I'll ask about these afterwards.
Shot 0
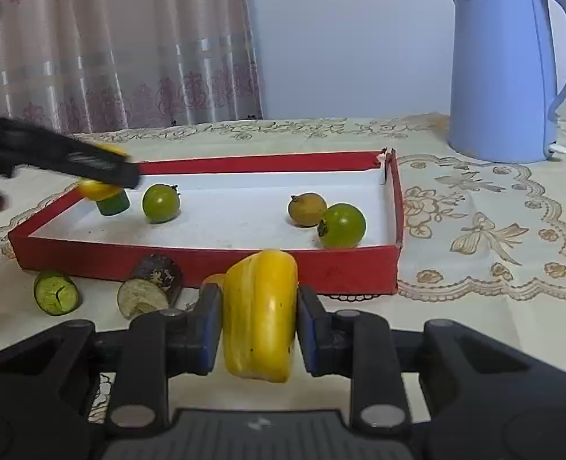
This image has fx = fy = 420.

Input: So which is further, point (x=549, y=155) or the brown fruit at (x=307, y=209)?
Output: point (x=549, y=155)
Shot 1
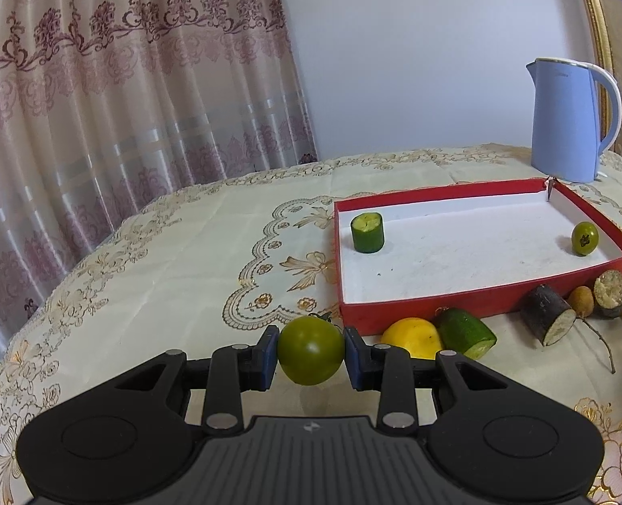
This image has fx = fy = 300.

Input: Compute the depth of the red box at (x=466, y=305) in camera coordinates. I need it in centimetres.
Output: 19.2
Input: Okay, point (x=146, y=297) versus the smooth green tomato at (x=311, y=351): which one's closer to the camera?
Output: smooth green tomato at (x=311, y=351)
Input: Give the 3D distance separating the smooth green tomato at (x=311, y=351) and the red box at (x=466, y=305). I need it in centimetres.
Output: 13.0
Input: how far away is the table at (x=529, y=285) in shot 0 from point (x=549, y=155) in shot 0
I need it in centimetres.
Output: 29.3
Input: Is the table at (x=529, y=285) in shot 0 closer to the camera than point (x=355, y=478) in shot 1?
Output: no
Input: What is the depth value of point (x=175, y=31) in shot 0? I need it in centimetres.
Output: 124.1
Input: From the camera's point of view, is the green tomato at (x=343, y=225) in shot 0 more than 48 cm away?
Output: no
